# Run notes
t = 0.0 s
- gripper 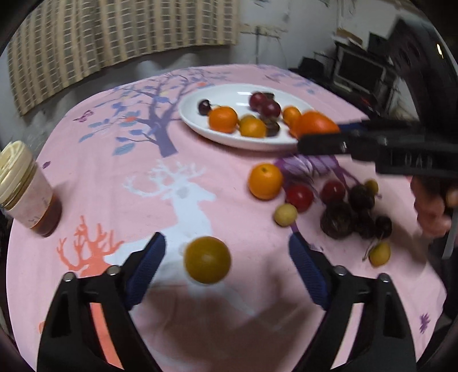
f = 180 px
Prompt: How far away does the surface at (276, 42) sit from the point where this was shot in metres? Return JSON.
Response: {"estimate_m": 0.933}

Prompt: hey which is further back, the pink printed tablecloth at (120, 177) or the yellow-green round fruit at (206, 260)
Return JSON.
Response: {"estimate": "pink printed tablecloth"}

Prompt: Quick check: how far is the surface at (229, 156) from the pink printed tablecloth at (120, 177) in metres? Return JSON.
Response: {"estimate_m": 0.149}

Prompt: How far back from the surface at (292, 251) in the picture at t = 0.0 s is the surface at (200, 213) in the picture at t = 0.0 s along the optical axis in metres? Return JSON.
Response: {"estimate_m": 0.073}

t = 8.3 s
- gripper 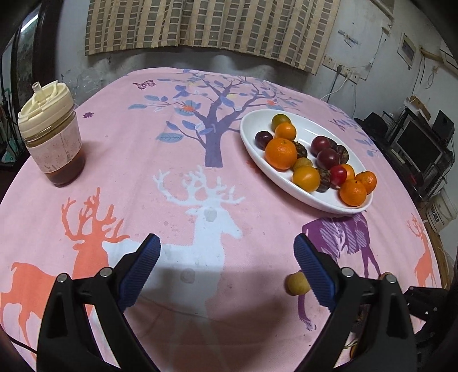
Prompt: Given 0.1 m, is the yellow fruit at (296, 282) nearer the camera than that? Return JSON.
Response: {"estimate": false}

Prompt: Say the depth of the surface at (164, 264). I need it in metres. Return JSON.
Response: {"estimate_m": 0.136}

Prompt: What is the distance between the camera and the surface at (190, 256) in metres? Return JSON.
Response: {"estimate_m": 0.147}

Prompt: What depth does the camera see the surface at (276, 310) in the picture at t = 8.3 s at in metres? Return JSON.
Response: {"estimate_m": 0.125}

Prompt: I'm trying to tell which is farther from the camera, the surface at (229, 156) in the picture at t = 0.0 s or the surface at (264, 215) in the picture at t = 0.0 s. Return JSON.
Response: {"estimate": "surface at (229, 156) in the picture at t = 0.0 s"}

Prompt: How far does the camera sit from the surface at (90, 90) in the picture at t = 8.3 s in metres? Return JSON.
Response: {"estimate_m": 0.716}

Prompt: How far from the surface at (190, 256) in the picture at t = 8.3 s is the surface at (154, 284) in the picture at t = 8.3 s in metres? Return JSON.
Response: {"estimate_m": 0.042}

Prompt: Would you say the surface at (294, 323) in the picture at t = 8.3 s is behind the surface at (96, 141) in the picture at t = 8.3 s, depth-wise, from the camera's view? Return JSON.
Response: {"estimate": false}

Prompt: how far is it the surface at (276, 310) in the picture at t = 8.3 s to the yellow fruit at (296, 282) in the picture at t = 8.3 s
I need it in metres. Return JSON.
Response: {"estimate_m": 0.031}

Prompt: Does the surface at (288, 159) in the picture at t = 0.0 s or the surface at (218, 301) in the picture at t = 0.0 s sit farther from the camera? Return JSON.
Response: {"estimate": "surface at (288, 159) in the picture at t = 0.0 s"}

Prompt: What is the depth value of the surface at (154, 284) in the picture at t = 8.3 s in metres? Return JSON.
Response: {"estimate_m": 0.123}

